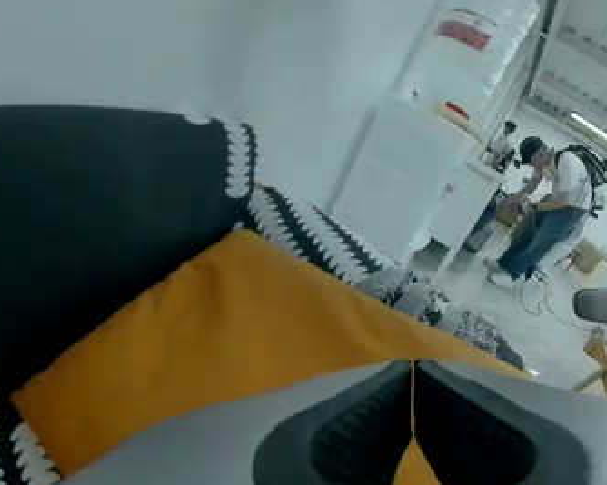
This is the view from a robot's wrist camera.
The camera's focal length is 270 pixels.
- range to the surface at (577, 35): 1581 millimetres
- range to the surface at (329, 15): 461 millimetres
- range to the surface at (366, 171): 797 millimetres
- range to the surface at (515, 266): 1756 millimetres
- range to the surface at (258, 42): 422 millimetres
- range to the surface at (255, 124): 539 millimetres
